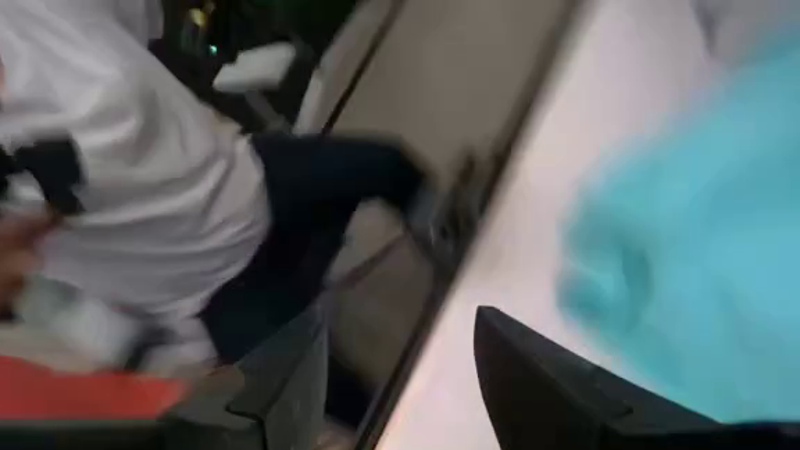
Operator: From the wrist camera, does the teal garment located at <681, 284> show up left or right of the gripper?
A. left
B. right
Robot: B
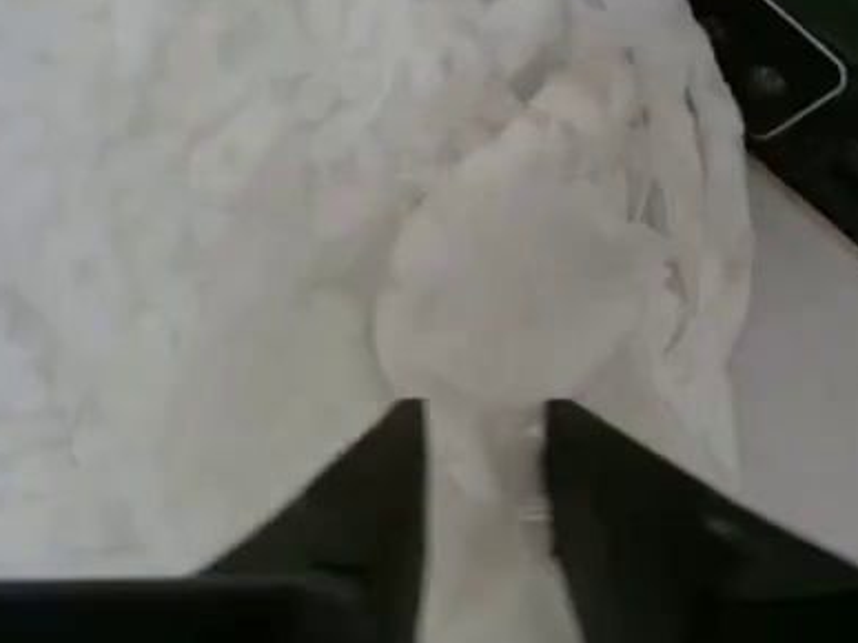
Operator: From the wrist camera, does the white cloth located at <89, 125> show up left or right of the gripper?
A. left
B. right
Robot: A
